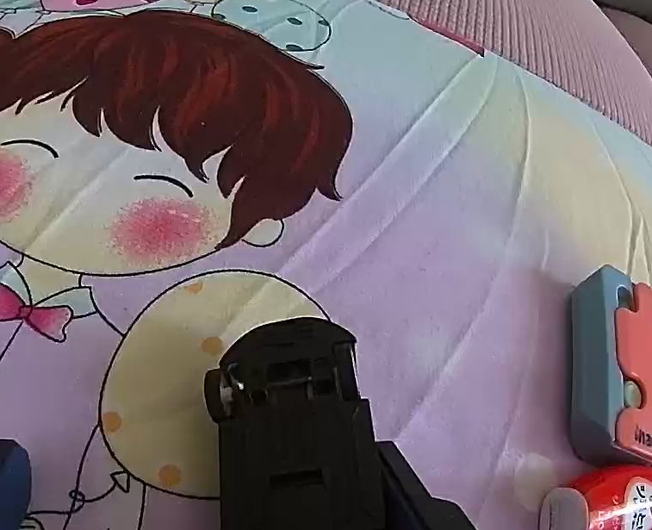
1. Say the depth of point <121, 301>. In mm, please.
133 mm
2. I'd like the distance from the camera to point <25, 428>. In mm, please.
106 mm
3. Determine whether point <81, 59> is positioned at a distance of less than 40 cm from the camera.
yes
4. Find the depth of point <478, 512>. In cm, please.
13.1 cm
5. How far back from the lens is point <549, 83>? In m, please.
0.316 m
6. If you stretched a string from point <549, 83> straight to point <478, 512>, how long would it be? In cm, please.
28.2 cm
